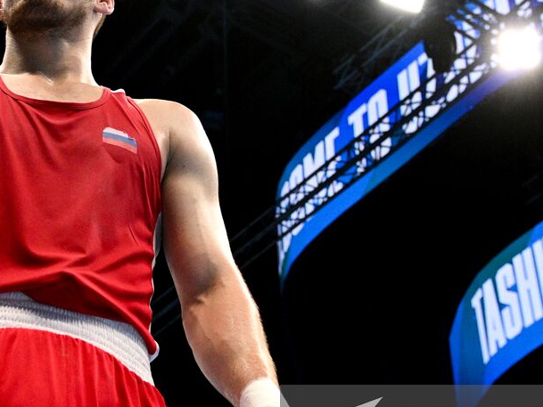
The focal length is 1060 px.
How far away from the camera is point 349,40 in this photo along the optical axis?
9.32 m

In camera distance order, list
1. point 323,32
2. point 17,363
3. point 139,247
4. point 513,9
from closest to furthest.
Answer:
point 17,363 < point 139,247 < point 513,9 < point 323,32

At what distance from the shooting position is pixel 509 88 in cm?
708

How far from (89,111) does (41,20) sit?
276 millimetres

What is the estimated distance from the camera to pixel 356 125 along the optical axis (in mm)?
7954

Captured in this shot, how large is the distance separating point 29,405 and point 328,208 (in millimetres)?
6507

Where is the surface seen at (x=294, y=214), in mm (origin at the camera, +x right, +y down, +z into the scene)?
(179, 82, 8283)

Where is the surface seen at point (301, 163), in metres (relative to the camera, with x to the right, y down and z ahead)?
(0.24, -0.32, 8.33)

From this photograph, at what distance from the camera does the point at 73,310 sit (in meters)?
1.68

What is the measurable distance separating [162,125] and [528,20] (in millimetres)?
5276

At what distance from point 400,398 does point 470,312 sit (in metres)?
1.33

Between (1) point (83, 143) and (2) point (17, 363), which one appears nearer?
(2) point (17, 363)

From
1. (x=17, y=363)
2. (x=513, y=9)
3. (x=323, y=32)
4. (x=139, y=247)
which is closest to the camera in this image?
(x=17, y=363)

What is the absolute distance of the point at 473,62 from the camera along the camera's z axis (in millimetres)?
7068

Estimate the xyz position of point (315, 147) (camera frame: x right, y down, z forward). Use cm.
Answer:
(34, -44, 823)

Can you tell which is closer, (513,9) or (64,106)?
(64,106)

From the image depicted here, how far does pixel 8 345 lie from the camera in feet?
5.18

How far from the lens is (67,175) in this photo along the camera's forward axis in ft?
6.01

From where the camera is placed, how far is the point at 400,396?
8.71m

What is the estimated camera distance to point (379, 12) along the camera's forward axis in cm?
841

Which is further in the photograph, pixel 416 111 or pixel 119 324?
pixel 416 111

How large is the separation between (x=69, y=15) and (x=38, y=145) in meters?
0.39

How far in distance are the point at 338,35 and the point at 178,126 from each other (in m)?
7.44
